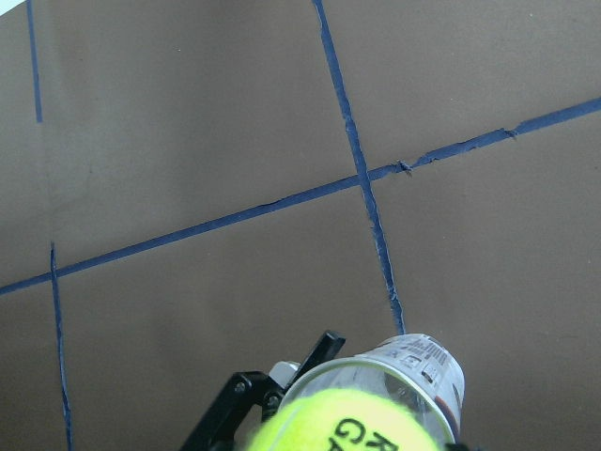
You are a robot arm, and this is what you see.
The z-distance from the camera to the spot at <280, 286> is 43 centimetres.
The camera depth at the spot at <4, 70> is 62 centimetres.
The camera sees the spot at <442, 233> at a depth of 38 centimetres.
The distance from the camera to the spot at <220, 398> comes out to 20 centimetres.
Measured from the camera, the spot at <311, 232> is 42 centimetres away.
